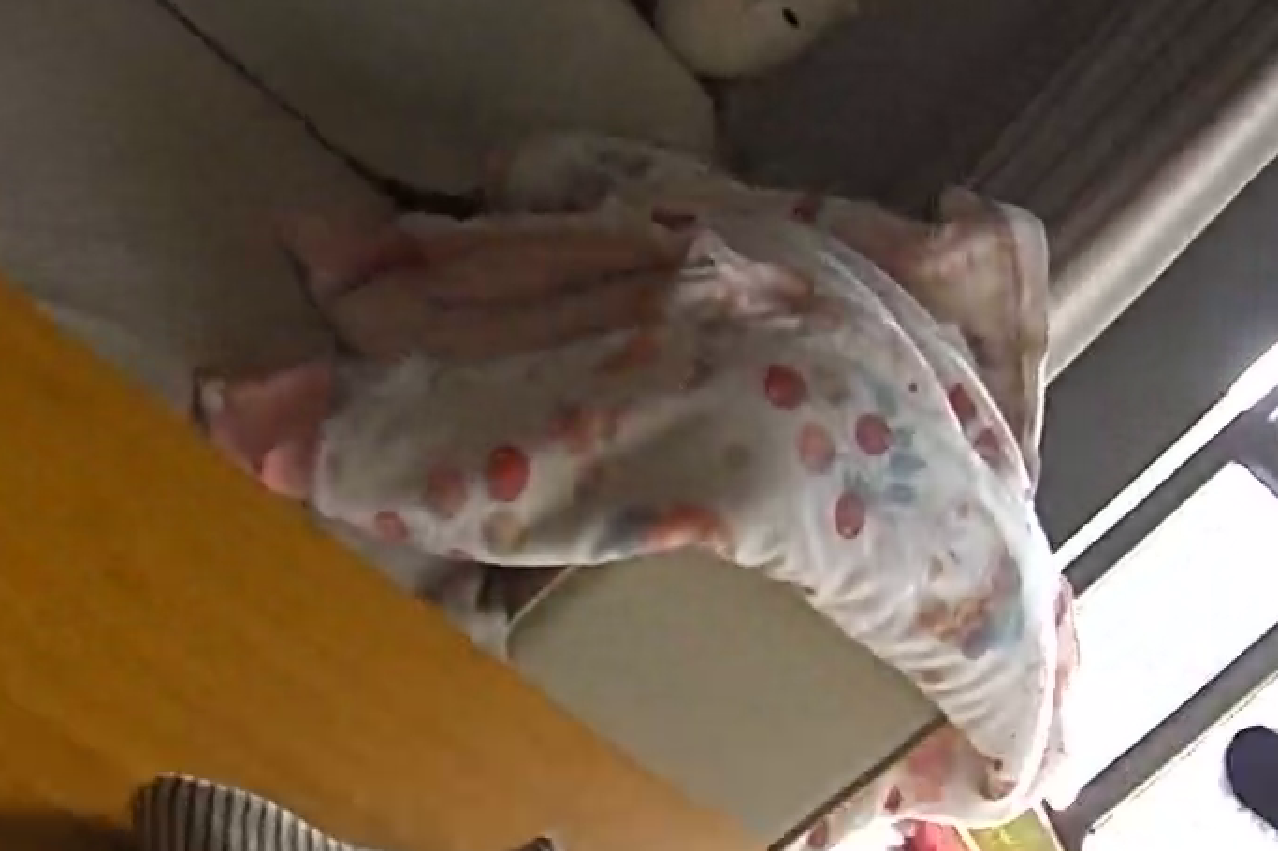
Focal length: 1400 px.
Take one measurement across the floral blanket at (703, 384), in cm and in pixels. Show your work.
Real span ≈ 43.4 cm
Edges: (426, 217), (1067, 604)
Span in the image = √((1067 - 426)² + (604 - 217)²) = 749 px
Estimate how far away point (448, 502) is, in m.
0.666
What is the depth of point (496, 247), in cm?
77.2
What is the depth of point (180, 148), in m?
0.858
